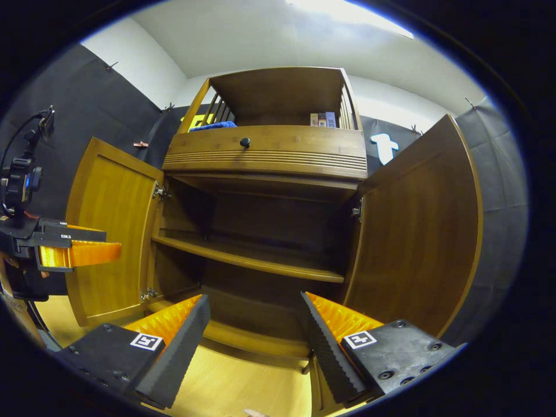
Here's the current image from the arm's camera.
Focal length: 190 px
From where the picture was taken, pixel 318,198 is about 57 centimetres away.
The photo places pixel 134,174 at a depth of 37 centimetres.
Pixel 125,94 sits 64 centimetres from the camera.
